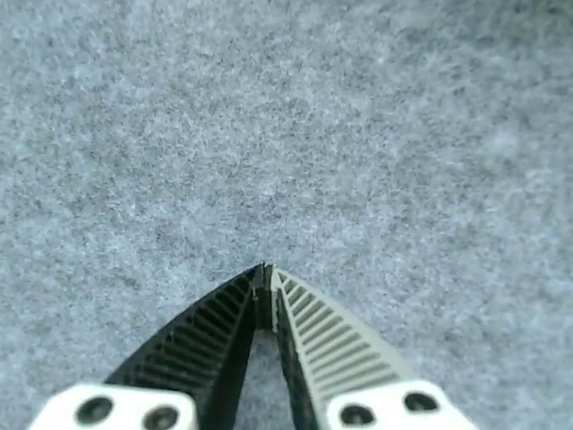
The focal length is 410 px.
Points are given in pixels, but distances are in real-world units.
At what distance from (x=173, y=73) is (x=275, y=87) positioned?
3.3 centimetres

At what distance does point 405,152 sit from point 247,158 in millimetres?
49

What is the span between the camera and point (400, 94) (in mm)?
124

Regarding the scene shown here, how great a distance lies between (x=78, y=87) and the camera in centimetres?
13.4

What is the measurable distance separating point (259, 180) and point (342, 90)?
3.8 cm

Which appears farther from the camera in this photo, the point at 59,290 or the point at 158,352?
the point at 59,290

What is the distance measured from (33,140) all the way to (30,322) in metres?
0.06

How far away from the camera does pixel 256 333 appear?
12.5 cm

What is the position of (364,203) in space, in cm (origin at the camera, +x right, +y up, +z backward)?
(2.7, 0.2, -12.8)

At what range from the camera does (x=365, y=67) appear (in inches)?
4.89

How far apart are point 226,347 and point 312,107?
7.6cm

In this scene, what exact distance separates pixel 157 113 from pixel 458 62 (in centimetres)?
9.4

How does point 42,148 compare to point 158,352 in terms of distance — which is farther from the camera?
point 42,148

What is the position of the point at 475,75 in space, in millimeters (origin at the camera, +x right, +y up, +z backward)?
(58, 40, -120)

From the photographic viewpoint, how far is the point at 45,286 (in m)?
0.14

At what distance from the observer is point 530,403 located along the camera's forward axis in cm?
12.6

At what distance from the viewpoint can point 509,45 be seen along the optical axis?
118 millimetres

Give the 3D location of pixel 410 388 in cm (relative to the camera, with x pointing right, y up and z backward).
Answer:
(2.3, -3.1, -7.2)

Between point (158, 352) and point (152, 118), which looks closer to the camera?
point (158, 352)

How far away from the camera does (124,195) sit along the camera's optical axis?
135 millimetres

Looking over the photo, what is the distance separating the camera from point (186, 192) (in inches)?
5.24
